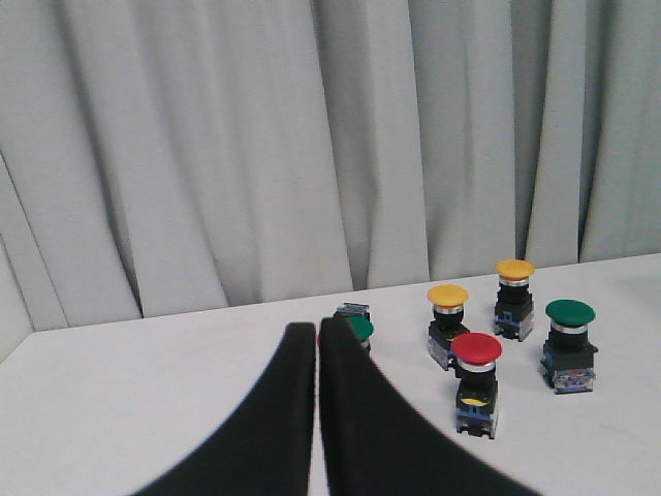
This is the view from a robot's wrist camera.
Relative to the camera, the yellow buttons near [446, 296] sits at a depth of 0.49 meters.
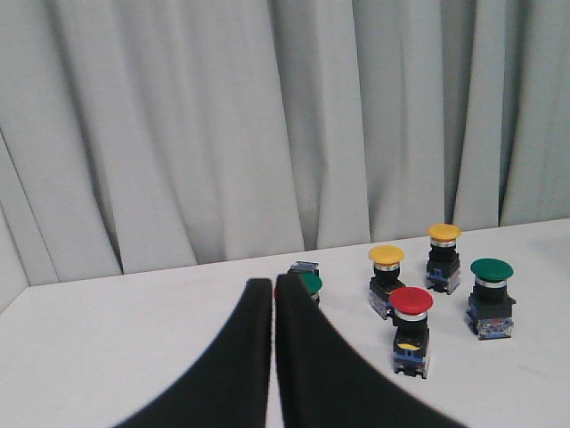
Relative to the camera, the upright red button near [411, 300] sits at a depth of 0.40 meters.
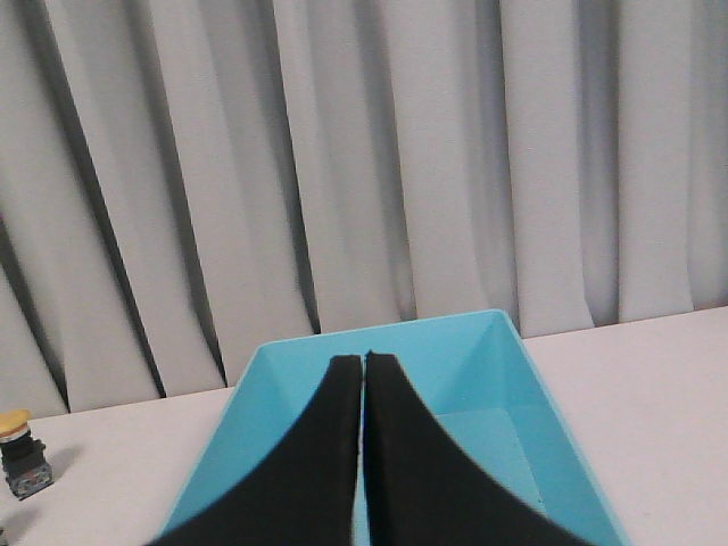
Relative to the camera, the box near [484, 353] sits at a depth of 0.53 meters.
